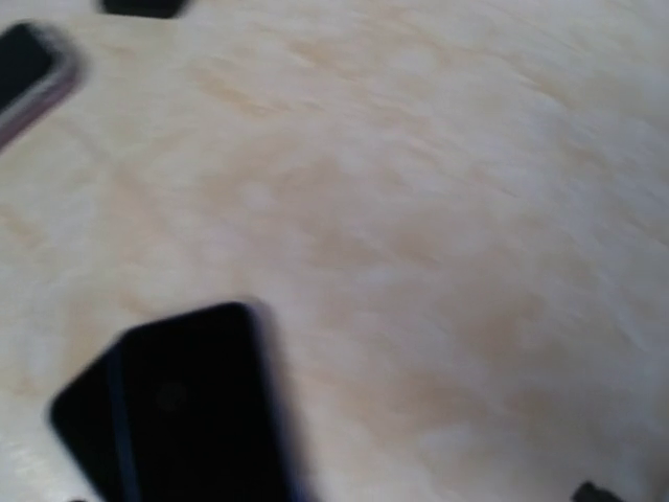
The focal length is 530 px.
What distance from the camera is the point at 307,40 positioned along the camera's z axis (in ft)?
1.038

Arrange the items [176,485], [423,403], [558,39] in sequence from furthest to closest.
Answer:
[558,39], [423,403], [176,485]

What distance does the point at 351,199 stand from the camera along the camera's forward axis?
0.896ft

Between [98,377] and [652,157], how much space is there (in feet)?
1.024

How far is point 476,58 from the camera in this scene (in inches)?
11.85

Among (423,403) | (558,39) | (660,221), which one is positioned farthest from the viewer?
(558,39)

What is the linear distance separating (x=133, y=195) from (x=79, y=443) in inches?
5.31

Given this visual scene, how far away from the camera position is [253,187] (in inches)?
11.05

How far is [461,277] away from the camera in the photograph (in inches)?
9.95

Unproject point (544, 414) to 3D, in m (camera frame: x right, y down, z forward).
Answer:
(0.097, 0.074, 0.225)

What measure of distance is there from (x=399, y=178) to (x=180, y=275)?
0.405ft

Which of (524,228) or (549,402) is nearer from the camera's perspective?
(549,402)

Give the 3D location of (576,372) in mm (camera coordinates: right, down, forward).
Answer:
(115, 56, 231)

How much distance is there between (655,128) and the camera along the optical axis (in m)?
0.274

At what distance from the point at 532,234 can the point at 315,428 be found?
0.141 m

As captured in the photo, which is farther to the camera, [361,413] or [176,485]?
[361,413]

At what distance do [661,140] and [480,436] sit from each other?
0.195 m

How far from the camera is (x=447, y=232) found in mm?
262

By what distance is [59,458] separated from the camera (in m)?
0.236

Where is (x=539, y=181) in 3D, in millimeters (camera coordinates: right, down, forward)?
(111, -37, 268)

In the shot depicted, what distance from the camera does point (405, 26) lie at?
0.314 meters

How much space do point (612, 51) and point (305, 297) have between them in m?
0.240

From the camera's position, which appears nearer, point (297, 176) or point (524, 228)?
point (524, 228)
